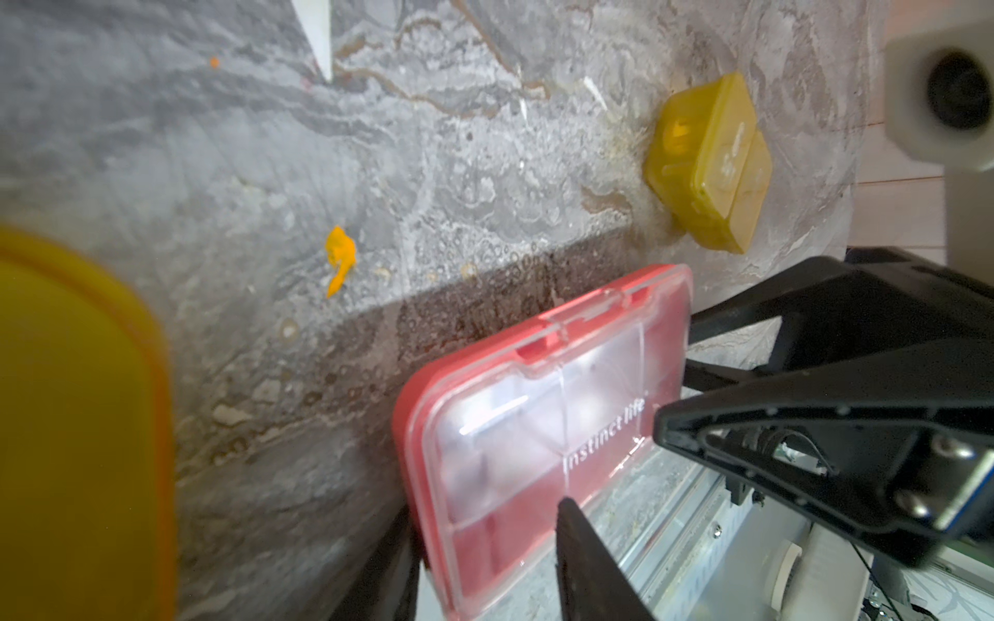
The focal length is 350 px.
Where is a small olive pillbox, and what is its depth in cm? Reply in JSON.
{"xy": [709, 161], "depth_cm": 11.8}
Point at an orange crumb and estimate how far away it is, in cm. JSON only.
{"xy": [338, 259], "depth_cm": 7.3}
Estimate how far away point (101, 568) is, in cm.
5.8
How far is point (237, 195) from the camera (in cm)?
6.1
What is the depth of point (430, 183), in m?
0.083
